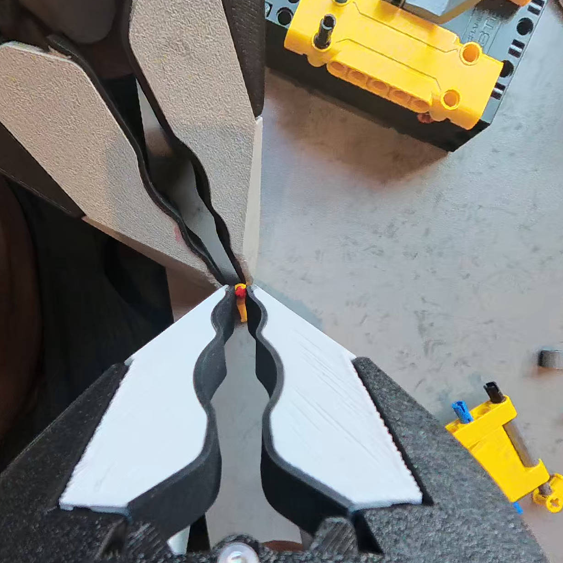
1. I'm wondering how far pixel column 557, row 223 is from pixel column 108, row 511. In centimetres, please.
about 20.5 centimetres
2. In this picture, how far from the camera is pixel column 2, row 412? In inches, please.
about 7.3 inches
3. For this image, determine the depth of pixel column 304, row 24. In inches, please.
about 5.5 inches
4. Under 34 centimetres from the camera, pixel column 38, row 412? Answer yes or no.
yes
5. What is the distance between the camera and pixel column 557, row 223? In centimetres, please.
about 18.3 centimetres
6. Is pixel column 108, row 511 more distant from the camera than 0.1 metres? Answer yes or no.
no
